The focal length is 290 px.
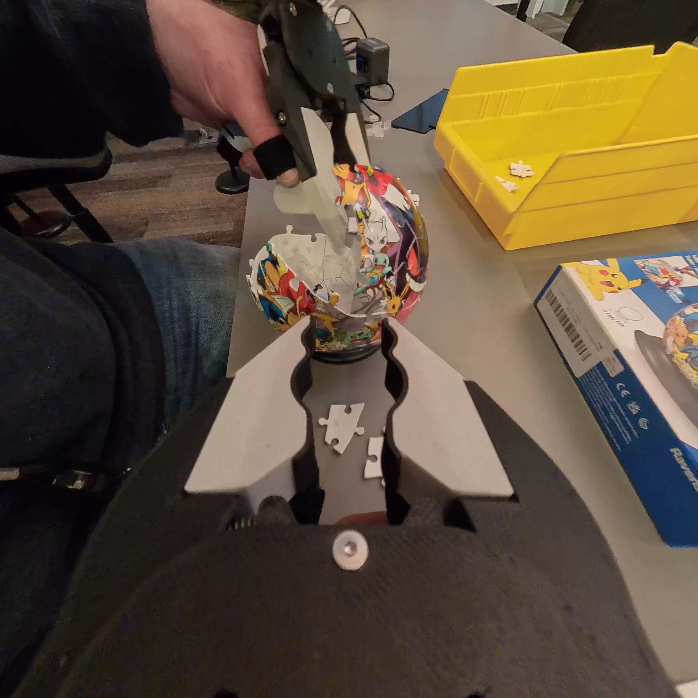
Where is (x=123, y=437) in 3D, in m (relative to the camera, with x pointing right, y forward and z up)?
(-0.160, 0.208, -0.063)

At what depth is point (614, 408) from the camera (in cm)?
19.8

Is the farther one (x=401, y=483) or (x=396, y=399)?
(x=396, y=399)

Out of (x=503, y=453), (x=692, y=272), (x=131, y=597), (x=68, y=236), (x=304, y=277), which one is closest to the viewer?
(x=131, y=597)

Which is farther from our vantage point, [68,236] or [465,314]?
[68,236]

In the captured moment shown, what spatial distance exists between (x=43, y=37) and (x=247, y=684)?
0.32m

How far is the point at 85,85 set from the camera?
0.20m

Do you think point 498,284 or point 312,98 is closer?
point 312,98

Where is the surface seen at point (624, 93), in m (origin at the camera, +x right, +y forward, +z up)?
(0.360, 0.383, 0.333)

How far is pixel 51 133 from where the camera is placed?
8.81 inches

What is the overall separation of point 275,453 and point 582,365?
9.77 inches

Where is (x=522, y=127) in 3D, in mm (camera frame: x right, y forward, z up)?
(232, 392, 297)

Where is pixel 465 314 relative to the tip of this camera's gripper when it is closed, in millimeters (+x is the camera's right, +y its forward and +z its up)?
(109, 121, 17)

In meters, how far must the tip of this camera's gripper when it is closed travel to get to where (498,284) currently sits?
0.21

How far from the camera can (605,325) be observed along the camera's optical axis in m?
0.20

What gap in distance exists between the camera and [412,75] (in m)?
0.66

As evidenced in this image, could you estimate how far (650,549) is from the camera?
172 mm

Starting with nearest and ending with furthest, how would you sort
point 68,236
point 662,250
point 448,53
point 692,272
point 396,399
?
1. point 396,399
2. point 692,272
3. point 662,250
4. point 448,53
5. point 68,236

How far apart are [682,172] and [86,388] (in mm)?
505

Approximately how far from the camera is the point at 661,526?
0.17 meters

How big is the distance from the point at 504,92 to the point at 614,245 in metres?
0.23

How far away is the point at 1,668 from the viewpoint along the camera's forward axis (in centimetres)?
13.4

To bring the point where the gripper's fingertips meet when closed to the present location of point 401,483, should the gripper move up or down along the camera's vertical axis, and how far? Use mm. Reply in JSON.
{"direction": "down", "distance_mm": 49}

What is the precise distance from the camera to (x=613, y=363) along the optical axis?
0.644 feet

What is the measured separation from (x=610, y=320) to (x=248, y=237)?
35.3 centimetres

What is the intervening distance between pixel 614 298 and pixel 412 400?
224mm

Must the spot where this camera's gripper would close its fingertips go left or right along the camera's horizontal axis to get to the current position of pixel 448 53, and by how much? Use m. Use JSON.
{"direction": "right", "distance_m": 0.247}
